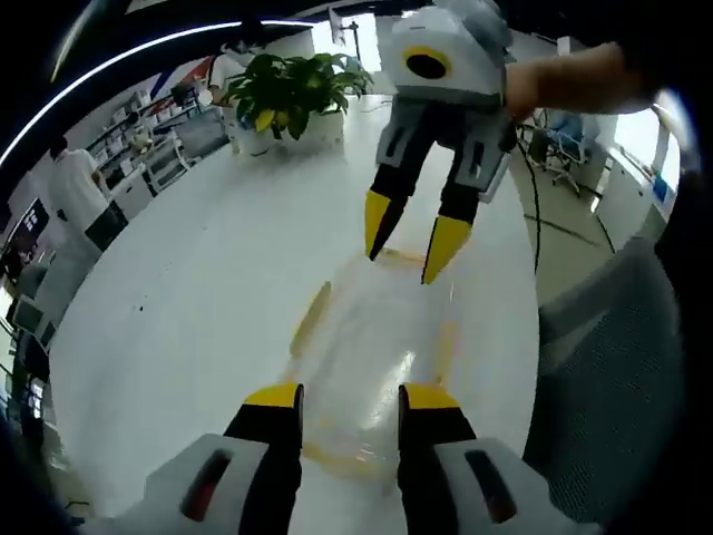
The distance from the camera to the potted plant at pixel <290, 94> is forty-three centimetres.
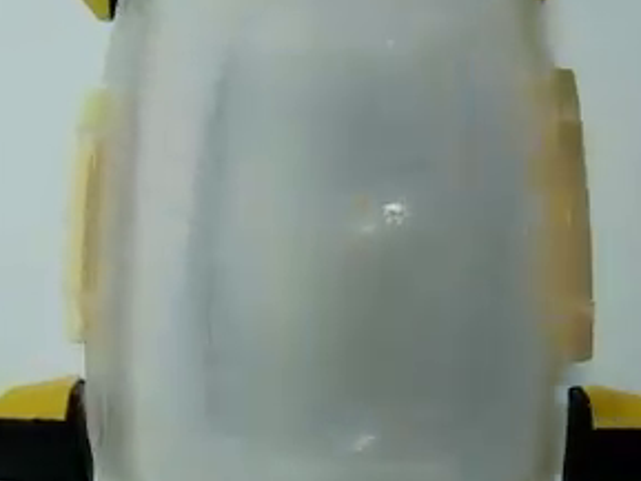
The distance from the camera to the spot at pixel <178, 422> is sixteen centimetres.
